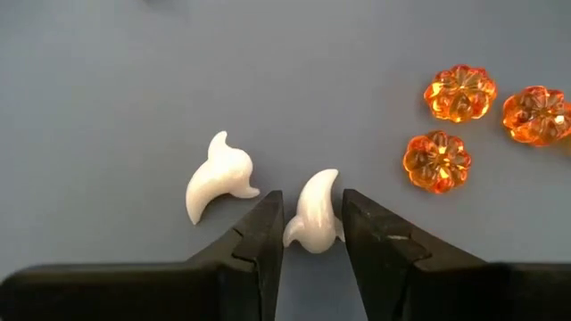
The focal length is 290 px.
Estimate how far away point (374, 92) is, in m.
0.119
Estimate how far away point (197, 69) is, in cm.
12.2
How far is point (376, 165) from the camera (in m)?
0.113
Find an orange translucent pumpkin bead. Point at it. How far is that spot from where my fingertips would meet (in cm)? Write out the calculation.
Where the fingertips would meet: pixel (312, 211), depth ≈ 10.9 cm
Orange translucent pumpkin bead: pixel (460, 93), depth ≈ 10.9 cm
Ahead = object depth - fingertip depth = 10.9 - 10.9 = 0.0 cm
Right of the fingertips ≈ 5.7 cm
Down from the fingertips ≈ -4.4 cm
Total distance = √(ahead² + right² + down²) = √(0.0² + 5.7² + (-4.4)²) = 7.2 cm
